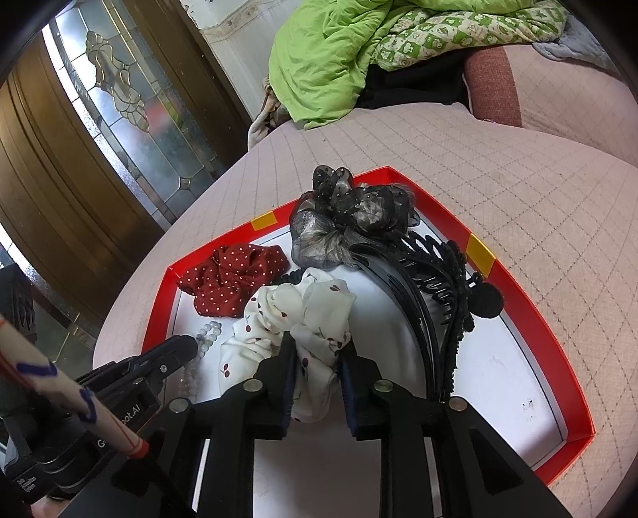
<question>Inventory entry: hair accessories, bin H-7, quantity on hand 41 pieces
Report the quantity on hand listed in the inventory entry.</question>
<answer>The quantity on hand is 41 pieces.</answer>
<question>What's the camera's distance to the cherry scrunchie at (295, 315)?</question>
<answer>About 12.2 centimetres.</answer>
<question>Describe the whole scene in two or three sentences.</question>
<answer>A white board with a red border rests on a pale pink quilted surface and holds several scrunchies, black hair accessories and a beaded loop. Black gripper parts reach in from the bottom of the view. Behind are a heap of bright green and other fabrics and a brown wooden door with decorative leaded glass.</answer>
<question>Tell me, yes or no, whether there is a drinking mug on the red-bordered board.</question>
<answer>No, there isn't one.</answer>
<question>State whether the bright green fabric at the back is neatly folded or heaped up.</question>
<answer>Heaped up</answer>
